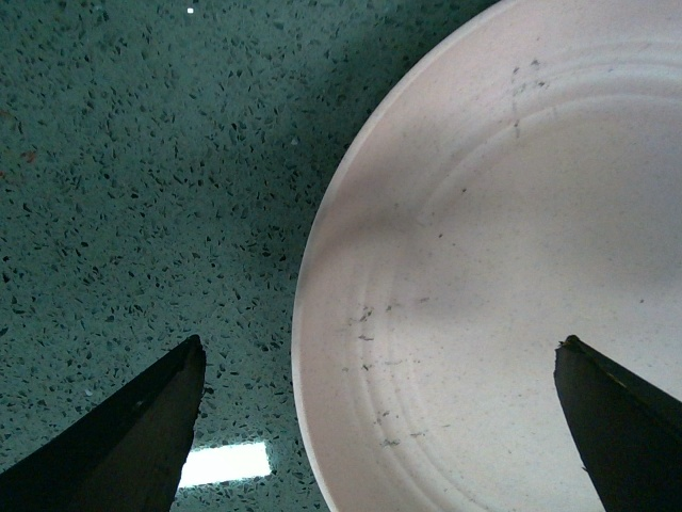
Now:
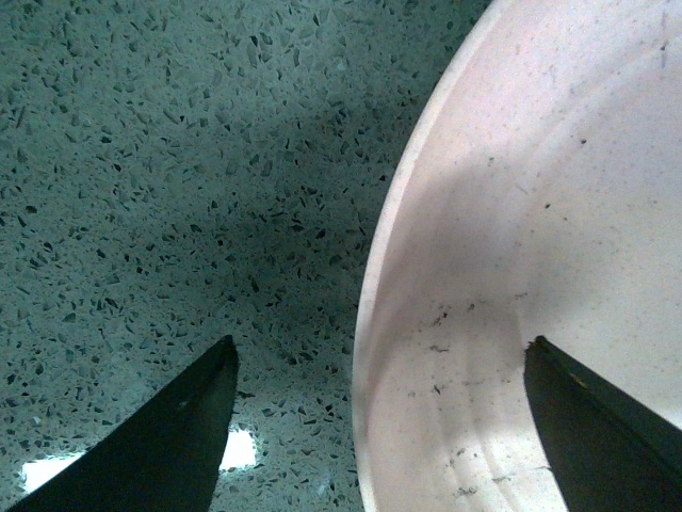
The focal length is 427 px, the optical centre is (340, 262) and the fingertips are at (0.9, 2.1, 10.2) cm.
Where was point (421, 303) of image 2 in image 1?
[350, 305]
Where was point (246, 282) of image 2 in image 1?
[231, 292]
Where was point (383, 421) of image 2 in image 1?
[322, 387]
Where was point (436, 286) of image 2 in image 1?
[361, 293]
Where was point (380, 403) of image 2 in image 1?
[320, 374]
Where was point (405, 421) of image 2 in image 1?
[340, 389]
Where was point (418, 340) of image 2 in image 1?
[349, 331]
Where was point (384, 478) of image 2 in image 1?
[322, 430]
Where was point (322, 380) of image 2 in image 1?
[286, 362]
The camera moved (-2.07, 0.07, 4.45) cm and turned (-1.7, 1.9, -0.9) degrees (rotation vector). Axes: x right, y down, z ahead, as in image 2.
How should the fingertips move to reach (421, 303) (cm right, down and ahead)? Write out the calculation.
In image 1: (350, 305)
Lens distortion: small
Without the rotation = (350, 305) rotated by (1.7, -1.9, 0.9) degrees = (335, 292)
Disparity in x = 335 - 421 = -86 px
Pixels from centre = 335 - 340 = -5 px
Depth = (focal length * move right - pixels from centre * move ahead) / disparity = (427 * (-2.07) - (-5) * 4.45) / (-86) = (-883.89 - (-22.25)) / (-86) = -861.64 / (-86) = 10.0 cm
Right of the camera = (x - centre x) * depth / focal length = (421 - 340) * 10.0 / 427 = 1.9 cm
Down from the camera = (y - centre y) * depth / focal length = (303 - 262) * 10.0 / 427 = 1.0 cm
Offset = (right, down, depth) - fingertips = (1.9, 1.0, 10.0) - (0.9, 2.1, 10.2) = (1.0, -1.1, -0.2) cm
Between the fingers? maybe
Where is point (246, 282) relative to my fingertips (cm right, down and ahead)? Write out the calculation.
In image 1: (231, 292)
Lens distortion: small
Without the rotation = (231, 292) rotated by (1.7, -1.9, 0.9) degrees = (216, 278)
Disparity in x = 216 - 246 = -30 px
Pixels from centre = 216 - 340 = -124 px
Depth = (focal length * move right - pixels from centre * move ahead) / disparity = (427 * (-2.07) - (-124) * 4.45) / (-30) = (-883.89 - (-551.8)) / (-30) = -332.09 / (-30) = 11.1 cm
Right of the camera = (x - centre x) * depth / focal length = (246 - 340) * 11.1 / 427 = -2.4 cm
Down from the camera = (y - centre y) * depth / focal length = (282 - 262) * 11.1 / 427 = 0.5 cm
Offset = (right, down, depth) - fingertips = (-2.4, 0.5, 11.1) - (0.9, 2.1, 10.2) = (-3.3, -1.6, 0.9) cm
Between the fingers? no
